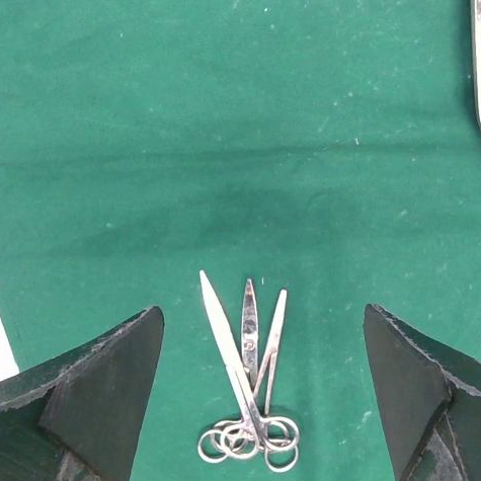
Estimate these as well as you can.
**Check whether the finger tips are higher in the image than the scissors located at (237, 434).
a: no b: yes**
b

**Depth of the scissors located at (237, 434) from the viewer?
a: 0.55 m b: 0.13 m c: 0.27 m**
c

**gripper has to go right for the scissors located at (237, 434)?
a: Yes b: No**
b

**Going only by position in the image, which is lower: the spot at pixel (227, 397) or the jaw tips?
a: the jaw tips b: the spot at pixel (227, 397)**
b

